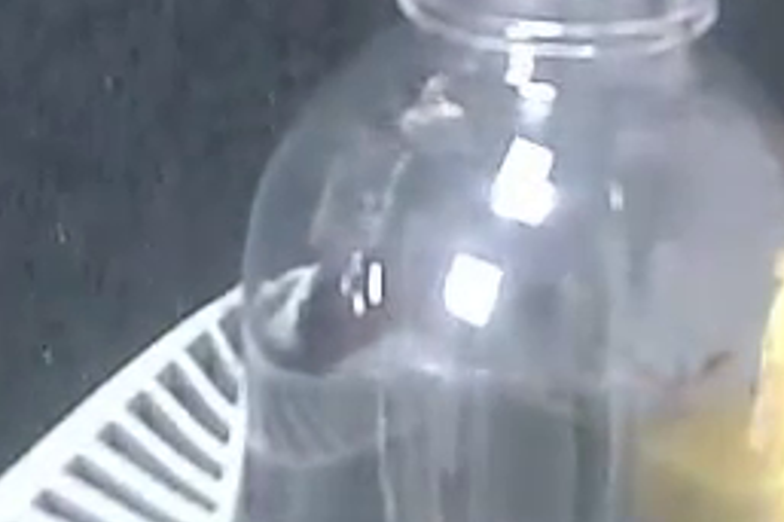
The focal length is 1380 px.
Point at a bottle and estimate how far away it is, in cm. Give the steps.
Location: (529, 224)
Endpoints: (242, 320), (770, 320)
Span in pixels = 770 − 242 = 528 px
Actual span ≈ 3.9 cm
Depth = focal length × actual span ÷ span in pixels = 1380 × 3.9 ÷ 528 = 10.2 cm
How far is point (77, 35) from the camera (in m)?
0.217
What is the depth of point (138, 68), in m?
0.216
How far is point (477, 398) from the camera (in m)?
0.094
